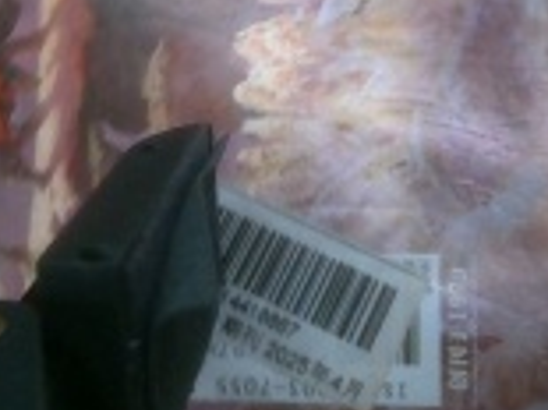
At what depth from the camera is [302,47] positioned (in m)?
0.099

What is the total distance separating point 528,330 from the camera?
87mm

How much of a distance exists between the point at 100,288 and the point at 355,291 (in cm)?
3.3

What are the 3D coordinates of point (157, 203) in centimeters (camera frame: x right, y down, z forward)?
(-1.1, 0.0, 7.9)

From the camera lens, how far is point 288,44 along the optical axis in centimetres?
10.0

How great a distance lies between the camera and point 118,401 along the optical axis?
71 millimetres

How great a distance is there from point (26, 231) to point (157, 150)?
0.023 meters

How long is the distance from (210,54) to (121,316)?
46mm

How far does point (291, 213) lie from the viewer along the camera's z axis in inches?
3.71

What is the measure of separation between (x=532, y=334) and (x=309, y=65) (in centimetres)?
4.3

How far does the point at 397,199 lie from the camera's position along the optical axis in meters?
0.092

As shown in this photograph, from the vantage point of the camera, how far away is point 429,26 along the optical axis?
0.316 feet

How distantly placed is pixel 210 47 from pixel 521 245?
4.8 centimetres

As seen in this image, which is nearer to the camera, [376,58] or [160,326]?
[160,326]

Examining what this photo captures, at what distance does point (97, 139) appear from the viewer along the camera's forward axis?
0.339 ft

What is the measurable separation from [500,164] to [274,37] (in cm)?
3.4

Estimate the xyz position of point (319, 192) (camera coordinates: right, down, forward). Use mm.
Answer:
(6, -2, 94)

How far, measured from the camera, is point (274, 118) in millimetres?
98

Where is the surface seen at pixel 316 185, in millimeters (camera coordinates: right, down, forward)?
(5, -2, 94)

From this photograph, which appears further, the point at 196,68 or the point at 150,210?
the point at 196,68
